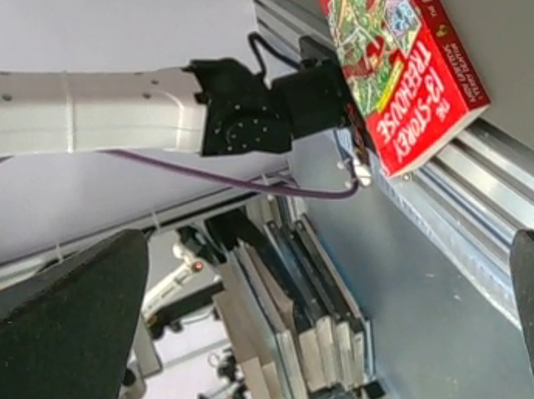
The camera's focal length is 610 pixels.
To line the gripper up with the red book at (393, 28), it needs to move 3.9cm right.
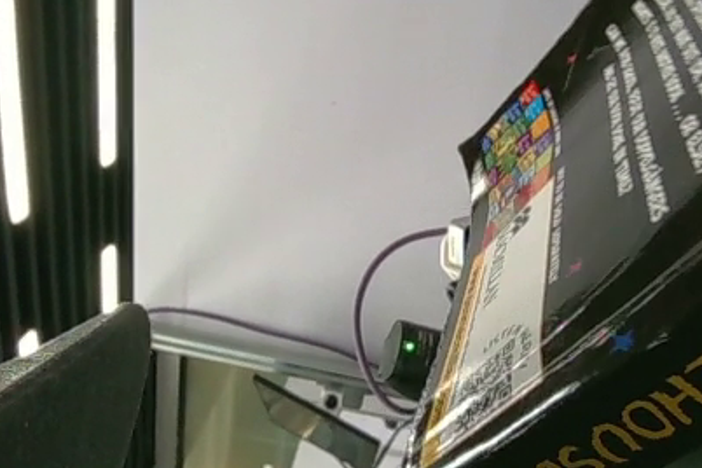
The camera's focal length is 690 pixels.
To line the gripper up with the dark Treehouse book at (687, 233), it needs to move 4.2cm right.
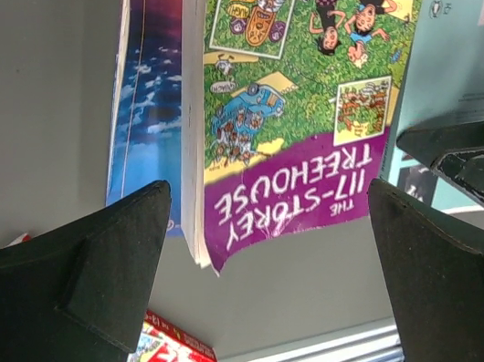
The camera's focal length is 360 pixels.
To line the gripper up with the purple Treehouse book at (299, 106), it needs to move 1.6cm right.
